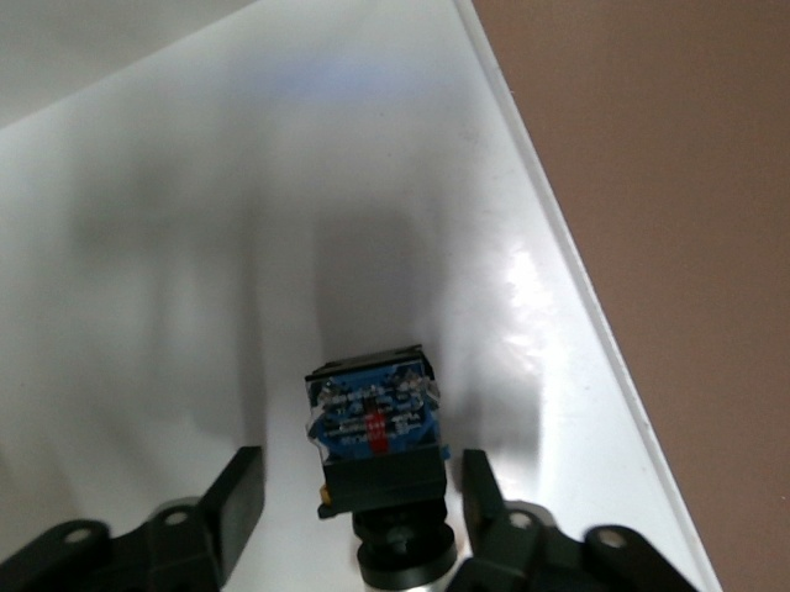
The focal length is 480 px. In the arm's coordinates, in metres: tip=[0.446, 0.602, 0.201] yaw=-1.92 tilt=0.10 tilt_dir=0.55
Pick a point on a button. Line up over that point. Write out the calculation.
Button: at (373, 431)
Where the gripper would land: (366, 471)
Offset right in the image ≈ 0.007 m
Offset up in the image ≈ 0.025 m
Image right, in the arm's axes = (cos(yaw), sin(yaw)) = (cos(-1.92), sin(-1.92)) = (-0.342, -0.940)
Image up, in the arm's axes = (-sin(yaw), cos(yaw)) = (0.940, -0.342)
Move = offset right * image right + offset up * image up = 0.007 * (-0.342, -0.940) + 0.025 * (0.940, -0.342) = (0.021, -0.015) m
Goal = tip + move = (0.446, 0.602) + (0.021, -0.015) = (0.467, 0.587) m
Distance to move = sqrt(0.021^2 + (-0.015)^2) = 0.026 m
Lined up already (within 0.02 m)? 0.026 >= 0.02, so no
